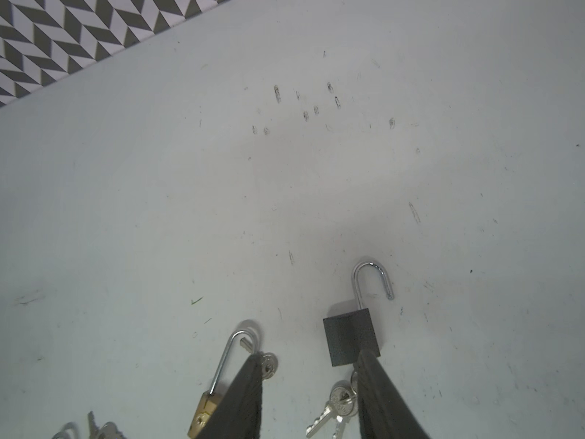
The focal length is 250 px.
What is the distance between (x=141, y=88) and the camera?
1.035 feet

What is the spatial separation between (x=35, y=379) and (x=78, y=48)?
39.4 cm

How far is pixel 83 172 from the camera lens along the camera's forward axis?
0.961 ft

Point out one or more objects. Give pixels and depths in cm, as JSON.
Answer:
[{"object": "shackle", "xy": [355, 281], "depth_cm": 17.0}]

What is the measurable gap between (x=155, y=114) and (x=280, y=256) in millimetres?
224

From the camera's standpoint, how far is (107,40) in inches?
14.61

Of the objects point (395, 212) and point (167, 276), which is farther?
point (167, 276)

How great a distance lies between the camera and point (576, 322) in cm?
13.1

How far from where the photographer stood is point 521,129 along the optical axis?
0.175 metres

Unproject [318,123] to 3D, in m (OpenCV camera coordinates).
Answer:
(0.025, -0.081, 0.226)

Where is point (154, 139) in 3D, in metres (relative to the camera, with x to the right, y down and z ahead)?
(-0.149, -0.081, 0.279)

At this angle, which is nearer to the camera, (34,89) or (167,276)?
(167,276)

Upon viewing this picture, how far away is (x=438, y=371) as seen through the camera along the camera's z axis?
0.141 meters

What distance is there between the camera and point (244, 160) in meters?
0.235

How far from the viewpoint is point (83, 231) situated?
262 millimetres

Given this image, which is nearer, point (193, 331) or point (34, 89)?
point (193, 331)

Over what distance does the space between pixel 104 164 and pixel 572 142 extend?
42.4 cm

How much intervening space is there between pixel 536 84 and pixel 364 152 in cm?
13.6
